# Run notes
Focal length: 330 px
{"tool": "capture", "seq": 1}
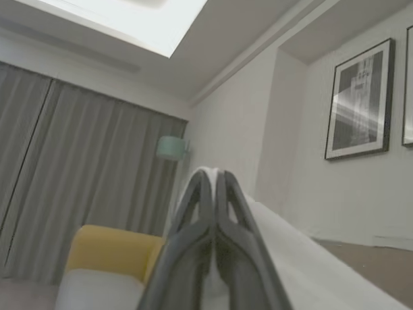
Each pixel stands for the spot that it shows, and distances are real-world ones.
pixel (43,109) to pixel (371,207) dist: 3.30 m
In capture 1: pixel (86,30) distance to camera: 3.16 m
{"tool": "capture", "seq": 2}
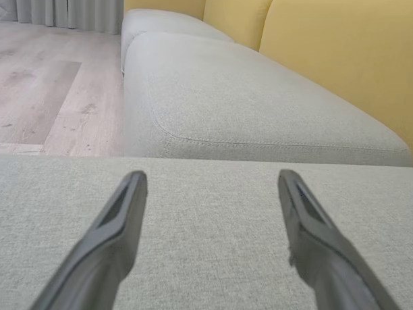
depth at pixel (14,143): 1.09 m
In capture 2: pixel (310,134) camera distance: 0.60 m
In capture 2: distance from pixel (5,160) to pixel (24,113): 1.12 m
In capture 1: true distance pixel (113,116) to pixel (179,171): 0.98 m
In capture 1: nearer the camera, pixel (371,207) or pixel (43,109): pixel (371,207)
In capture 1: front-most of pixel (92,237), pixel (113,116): pixel (92,237)
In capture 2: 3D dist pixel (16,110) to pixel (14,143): 0.31 m
